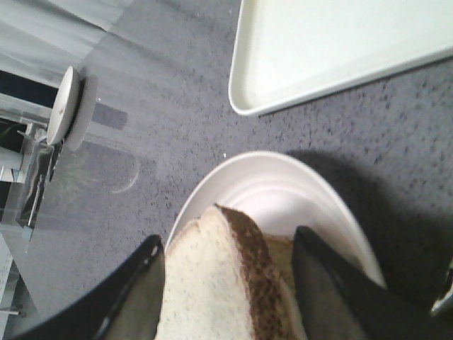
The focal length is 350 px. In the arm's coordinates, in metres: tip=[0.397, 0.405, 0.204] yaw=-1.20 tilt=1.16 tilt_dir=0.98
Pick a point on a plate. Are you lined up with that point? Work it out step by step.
Plate: pixel (270, 185)
Going straight down, the gripper lands at: (380, 281)
Offset right in the image ≈ -0.054 m
Offset up in the image ≈ 0.065 m
Image right, in the arm's axes = (cos(yaw), sin(yaw)) = (cos(-1.20), sin(-1.20)) = (0.362, -0.932)
Image up, in the arm's axes = (-sin(yaw), cos(yaw)) = (0.932, 0.362)
Move = offset right · image right + offset up · image up = -0.054 · (0.362, -0.932) + 0.065 · (0.932, 0.362) = (0.041, 0.074) m
Target = tip + move = (0.397, 0.405) + (0.041, 0.074) = (0.438, 0.479) m
Distance to move = √(0.041² + 0.074²) = 0.085 m
Lined up (within 0.02 m)? 0.085 ≥ 0.02, so no
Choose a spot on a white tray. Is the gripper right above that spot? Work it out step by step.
White tray: pixel (302, 49)
Going straight down, the gripper lands at: (380, 281)
Offset right in the image ≈ -0.017 m
Offset up in the image ≈ 0.157 m
Image right, in the arm's axes = (cos(yaw), sin(yaw)) = (cos(-1.20), sin(-1.20)) = (0.362, -0.932)
Image up, in the arm's axes = (-sin(yaw), cos(yaw)) = (0.932, 0.362)
Move = offset right · image right + offset up · image up = -0.017 · (0.362, -0.932) + 0.157 · (0.932, 0.362) = (0.140, 0.073) m
Target = tip + move = (0.397, 0.405) + (0.140, 0.073) = (0.537, 0.478) m
Distance to move = √(0.140² + 0.073²) = 0.158 m
Lined up (within 0.02 m)? 0.158 ≥ 0.02, so no
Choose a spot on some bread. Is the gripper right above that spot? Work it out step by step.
Bread: pixel (224, 293)
Going straight down, the gripper lands at: (380, 281)
Offset right in the image ≈ -0.041 m
Offset up in the image ≈ -0.004 m
Image right, in the arm's axes = (cos(yaw), sin(yaw)) = (cos(-1.20), sin(-1.20)) = (0.362, -0.932)
Image up, in the arm's axes = (-sin(yaw), cos(yaw)) = (0.932, 0.362)
Move = offset right · image right + offset up · image up = -0.041 · (0.362, -0.932) + (-0.004) · (0.932, 0.362) = (-0.019, 0.037) m
Target = tip + move = (0.397, 0.405) + (-0.019, 0.037) = (0.378, 0.442) m
Distance to move = √((-0.019)² + 0.037²) = 0.042 m
Lined up (within 0.02 m)? 0.042 ≥ 0.02, so no
